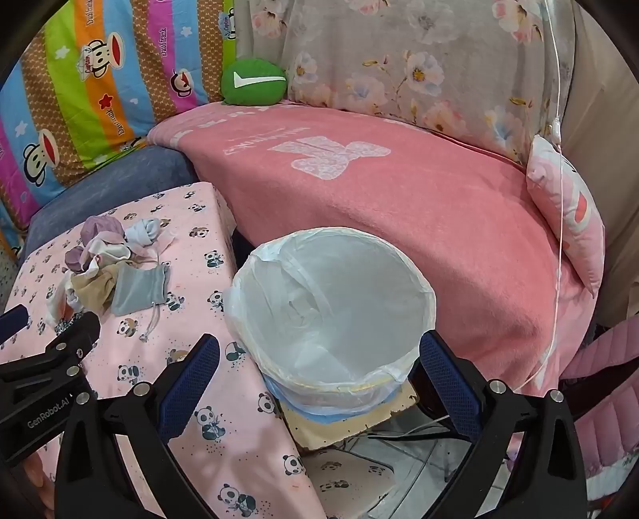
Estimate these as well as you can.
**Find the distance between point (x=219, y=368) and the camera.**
It's roughly 22.8 cm from the lens.

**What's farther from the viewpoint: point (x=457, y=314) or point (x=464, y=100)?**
I'd go with point (x=464, y=100).

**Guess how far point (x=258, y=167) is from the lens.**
Looks like 47.9 cm.

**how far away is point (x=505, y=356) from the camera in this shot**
I'd estimate 29.0 cm.

